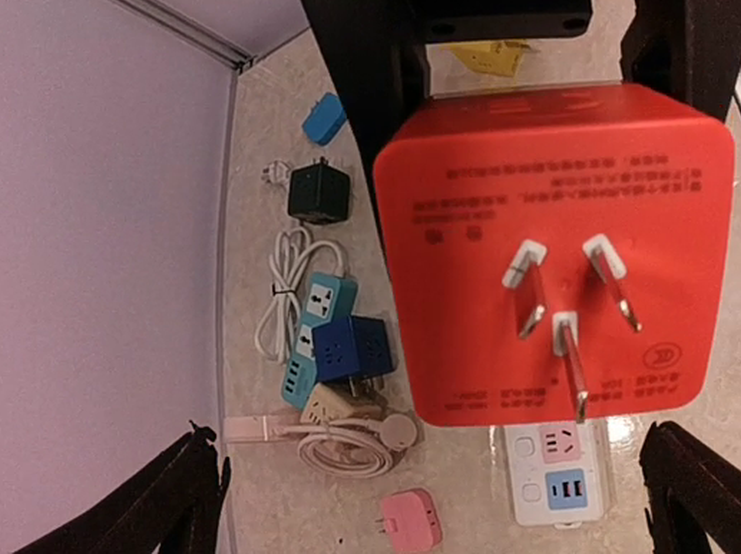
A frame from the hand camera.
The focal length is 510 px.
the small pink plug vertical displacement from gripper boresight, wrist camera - 37.9 centimetres down
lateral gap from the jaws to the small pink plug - 1.3 centimetres to the left
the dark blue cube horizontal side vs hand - left
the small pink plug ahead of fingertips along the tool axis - 20.0 centimetres
